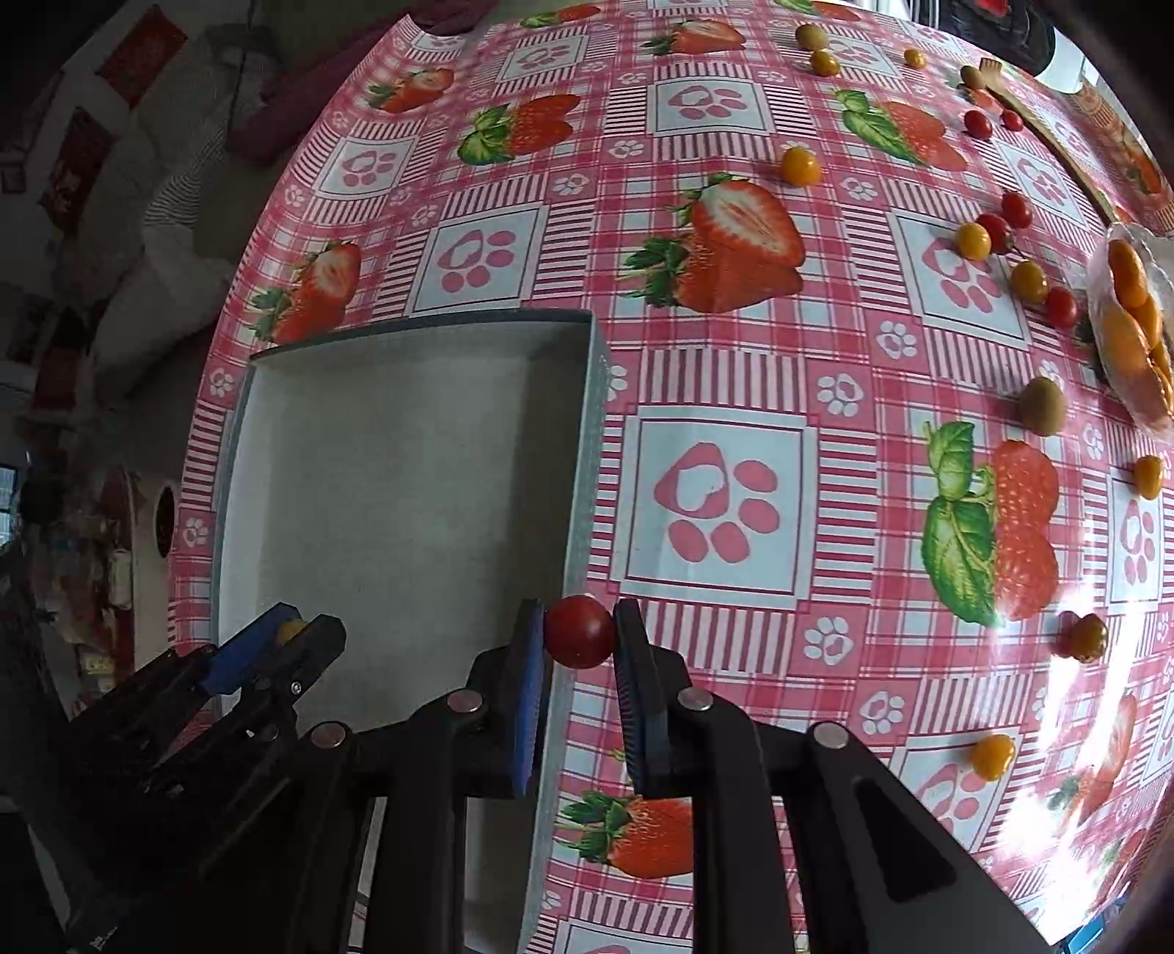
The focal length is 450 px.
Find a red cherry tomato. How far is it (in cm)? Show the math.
Location: (580, 632)
Edges: (580, 594), (580, 669)
Size in the image = 669 - 594 = 75 px
True size: about 2.0 cm
Distance from the camera = focal length * true size / size in the image = 450 * 2.0 / 75 = 12.0 cm
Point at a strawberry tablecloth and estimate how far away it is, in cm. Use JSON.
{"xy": [720, 485], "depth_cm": 16.2}
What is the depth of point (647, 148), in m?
0.194
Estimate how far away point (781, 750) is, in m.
0.068
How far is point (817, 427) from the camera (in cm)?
15.4
